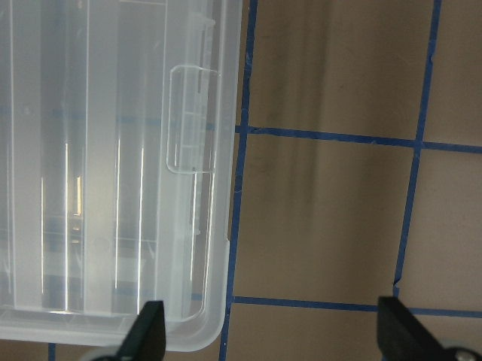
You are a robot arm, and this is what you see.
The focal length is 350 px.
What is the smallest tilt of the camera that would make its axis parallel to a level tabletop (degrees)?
82
